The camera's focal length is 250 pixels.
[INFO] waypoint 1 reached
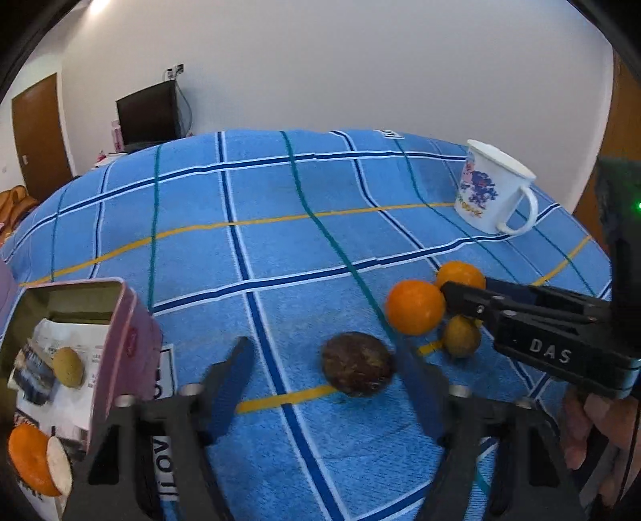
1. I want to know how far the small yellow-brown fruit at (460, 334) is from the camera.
The camera sees the small yellow-brown fruit at (460, 334) at a depth of 13.3 cm.
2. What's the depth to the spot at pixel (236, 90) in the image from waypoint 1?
Seen from the camera, the spot at pixel (236, 90) in the image from waypoint 1 lies at a depth of 104.3 cm.
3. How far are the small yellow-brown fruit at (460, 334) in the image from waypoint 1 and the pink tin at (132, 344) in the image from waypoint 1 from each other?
Straight-line distance, the small yellow-brown fruit at (460, 334) in the image from waypoint 1 to the pink tin at (132, 344) in the image from waypoint 1: 18.7 cm.
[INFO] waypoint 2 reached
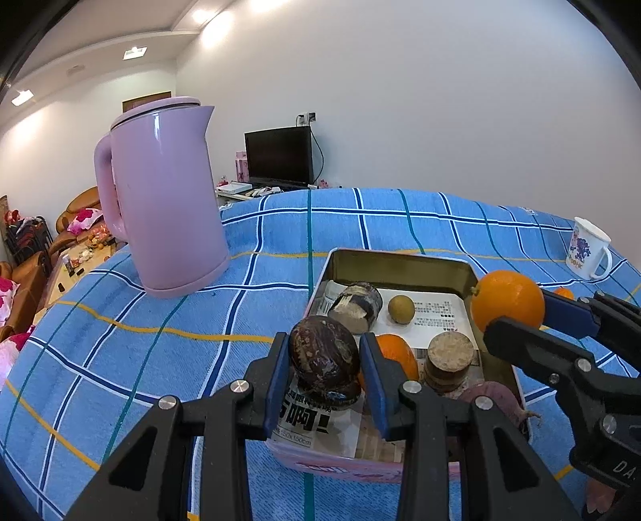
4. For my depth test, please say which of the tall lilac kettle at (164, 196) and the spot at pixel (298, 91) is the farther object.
As for the tall lilac kettle at (164, 196) and the spot at pixel (298, 91), the farther away is the spot at pixel (298, 91).
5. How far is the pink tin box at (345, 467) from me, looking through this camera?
From the lens, the pink tin box at (345, 467) is about 9.1 cm away.
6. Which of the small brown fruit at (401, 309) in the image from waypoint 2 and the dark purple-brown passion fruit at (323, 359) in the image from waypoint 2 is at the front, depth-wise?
In the comparison between the small brown fruit at (401, 309) in the image from waypoint 2 and the dark purple-brown passion fruit at (323, 359) in the image from waypoint 2, the closer to the camera is the dark purple-brown passion fruit.
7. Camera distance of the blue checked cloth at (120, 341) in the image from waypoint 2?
The blue checked cloth at (120, 341) in the image from waypoint 2 appears at a camera distance of 18.8 cm.
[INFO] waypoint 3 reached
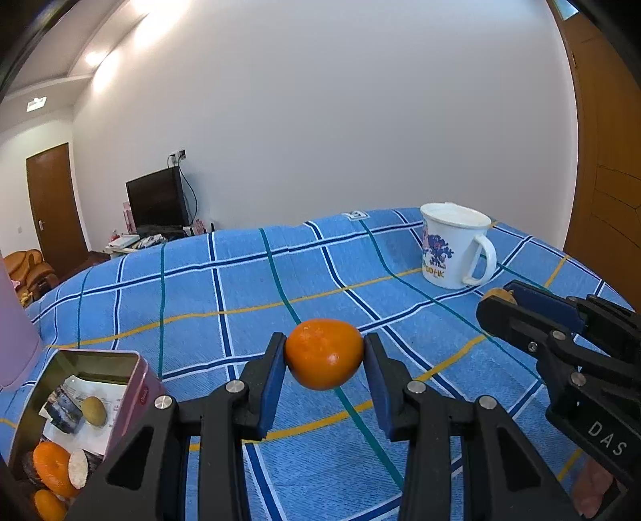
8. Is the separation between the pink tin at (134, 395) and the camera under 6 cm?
no
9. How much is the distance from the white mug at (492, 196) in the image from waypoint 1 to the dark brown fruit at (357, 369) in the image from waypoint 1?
Measured point to point, the white mug at (492, 196) in the image from waypoint 1 and the dark brown fruit at (357, 369) in the image from waypoint 1 are 24.9 cm apart.
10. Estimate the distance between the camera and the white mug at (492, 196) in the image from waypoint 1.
The white mug at (492, 196) in the image from waypoint 1 has a depth from the camera of 22.2 cm.
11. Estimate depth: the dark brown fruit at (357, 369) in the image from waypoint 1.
The camera sees the dark brown fruit at (357, 369) in the image from waypoint 1 at a depth of 11.1 cm.
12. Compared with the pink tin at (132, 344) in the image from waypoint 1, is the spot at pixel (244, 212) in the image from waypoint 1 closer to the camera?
no
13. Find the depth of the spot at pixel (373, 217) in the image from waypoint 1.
Relative to the camera, the spot at pixel (373, 217) in the image from waypoint 1 sits at a depth of 24.4 cm.
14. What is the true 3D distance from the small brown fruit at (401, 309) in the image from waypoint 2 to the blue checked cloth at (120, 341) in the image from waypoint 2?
The distance separating the small brown fruit at (401, 309) in the image from waypoint 2 and the blue checked cloth at (120, 341) in the image from waypoint 2 is roughly 28.8 cm.
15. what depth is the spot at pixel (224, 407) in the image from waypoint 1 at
The depth of the spot at pixel (224, 407) in the image from waypoint 1 is 7.7 cm.
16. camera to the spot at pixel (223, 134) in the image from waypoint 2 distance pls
Seen from the camera, the spot at pixel (223, 134) in the image from waypoint 2 lies at a depth of 233.6 cm.
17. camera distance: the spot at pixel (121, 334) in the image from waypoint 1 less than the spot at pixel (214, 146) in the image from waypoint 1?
yes
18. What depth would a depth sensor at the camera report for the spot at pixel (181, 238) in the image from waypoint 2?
The depth of the spot at pixel (181, 238) in the image from waypoint 2 is 24.3 cm.
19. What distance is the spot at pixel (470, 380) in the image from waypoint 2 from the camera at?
The depth of the spot at pixel (470, 380) in the image from waypoint 2 is 15.9 cm.
